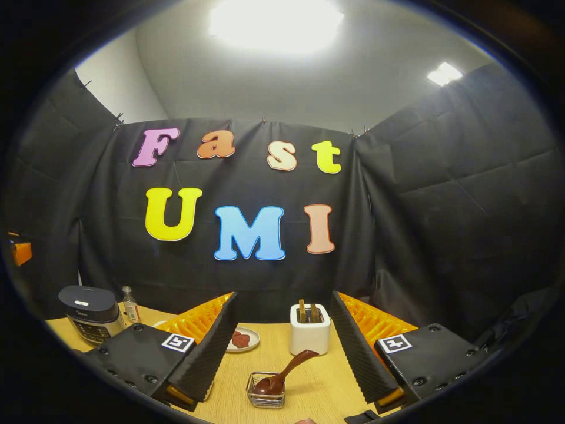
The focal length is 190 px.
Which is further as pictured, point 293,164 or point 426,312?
point 293,164

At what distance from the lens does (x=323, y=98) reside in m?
2.388

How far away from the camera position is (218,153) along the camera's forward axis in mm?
1098

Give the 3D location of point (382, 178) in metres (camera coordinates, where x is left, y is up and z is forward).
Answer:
(-0.638, 0.248, 1.067)

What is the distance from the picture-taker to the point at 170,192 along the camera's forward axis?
36.94 inches

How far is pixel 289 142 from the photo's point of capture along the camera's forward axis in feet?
4.167

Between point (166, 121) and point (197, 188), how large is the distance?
771mm

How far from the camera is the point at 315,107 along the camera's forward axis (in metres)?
2.615

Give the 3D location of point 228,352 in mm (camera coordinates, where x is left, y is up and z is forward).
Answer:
(193, -546, 454)

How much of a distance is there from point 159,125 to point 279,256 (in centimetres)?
137.9

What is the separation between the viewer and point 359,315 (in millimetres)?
100

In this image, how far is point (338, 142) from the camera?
138.3cm

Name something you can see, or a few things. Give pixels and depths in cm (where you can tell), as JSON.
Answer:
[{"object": "plate", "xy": [253, 341], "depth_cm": 53.5}, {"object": "rice cooker", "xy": [90, 314]}, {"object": "wire basket", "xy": [266, 393]}, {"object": "bottle", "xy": [130, 305]}, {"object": "chopstick holder", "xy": [310, 333], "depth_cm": 44.4}, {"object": "wooden spoon", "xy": [286, 370]}]

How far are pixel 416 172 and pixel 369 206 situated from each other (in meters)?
0.420

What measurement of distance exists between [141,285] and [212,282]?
437 millimetres

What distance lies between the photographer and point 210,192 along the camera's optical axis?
101.3cm

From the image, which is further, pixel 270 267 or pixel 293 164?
pixel 293 164

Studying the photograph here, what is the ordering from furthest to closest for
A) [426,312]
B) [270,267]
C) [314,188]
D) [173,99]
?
[173,99], [314,188], [270,267], [426,312]
